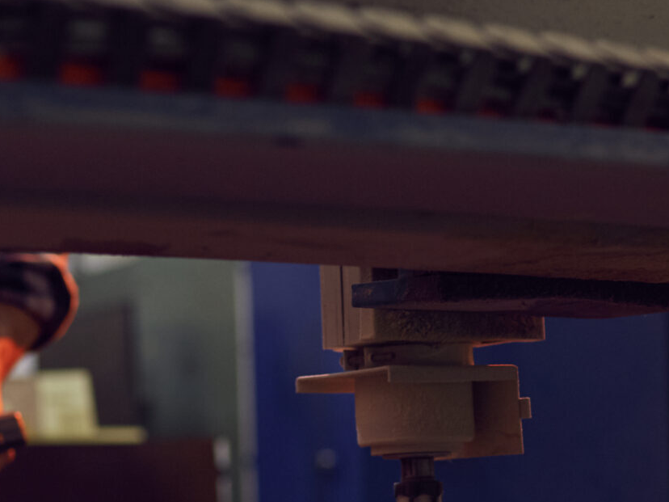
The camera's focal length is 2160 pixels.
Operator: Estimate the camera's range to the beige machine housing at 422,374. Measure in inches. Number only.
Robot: 64.5
